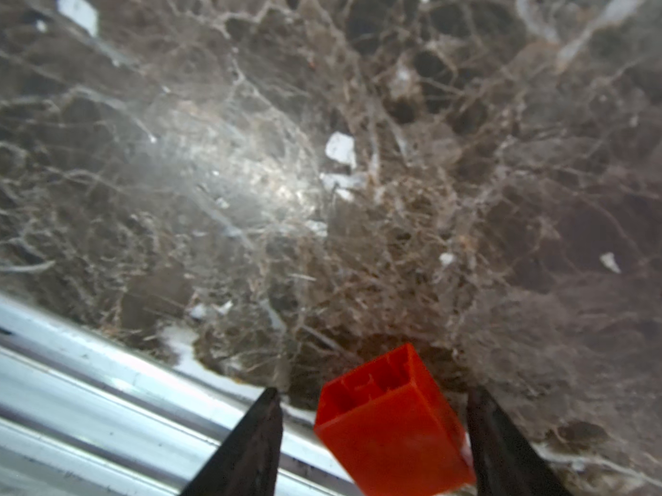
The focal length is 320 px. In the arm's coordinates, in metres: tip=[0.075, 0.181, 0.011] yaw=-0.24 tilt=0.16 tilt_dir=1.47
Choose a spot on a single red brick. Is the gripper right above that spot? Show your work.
Single red brick: at (394, 440)
Spot straight below the gripper: (373, 404)
Offset right in the image ≈ 0.006 m
Offset up in the image ≈ -0.002 m
Image right, in the arm's axes = (cos(yaw), sin(yaw)) = (cos(-0.24), sin(-0.24)) = (0.971, -0.238)
Image up, in the arm's axes = (-sin(yaw), cos(yaw)) = (0.238, 0.971)
Move = offset right * image right + offset up * image up = 0.006 * (0.971, -0.238) + (-0.002) * (0.238, 0.971) = (0.005, -0.003) m
Target = tip + move = (0.075, 0.181) + (0.005, -0.003) = (0.080, 0.178) m
Distance to move = sqrt(0.005^2 + (-0.003)^2) = 0.006 m
Lined up (within 0.02 m)? 0.006 < 0.02, so yes
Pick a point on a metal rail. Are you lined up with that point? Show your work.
Metal rail: at (66, 380)
Spot straight below the gripper: (373, 404)
Offset right in the image ≈ -0.101 m
Offset up in the image ≈ -0.002 m
Image right, in the arm's axes = (cos(yaw), sin(yaw)) = (cos(-0.24), sin(-0.24)) = (0.971, -0.238)
Image up, in the arm's axes = (-sin(yaw), cos(yaw)) = (0.238, 0.971)
Move = offset right * image right + offset up * image up = -0.101 * (0.971, -0.238) + (-0.002) * (0.238, 0.971) = (-0.099, 0.022) m
Target = tip + move = (0.075, 0.181) + (-0.099, 0.022) = (-0.024, 0.203) m
Distance to move = sqrt((-0.099)^2 + 0.022^2) = 0.101 m
Lined up (within 0.02 m)? 0.101 >= 0.02, so no
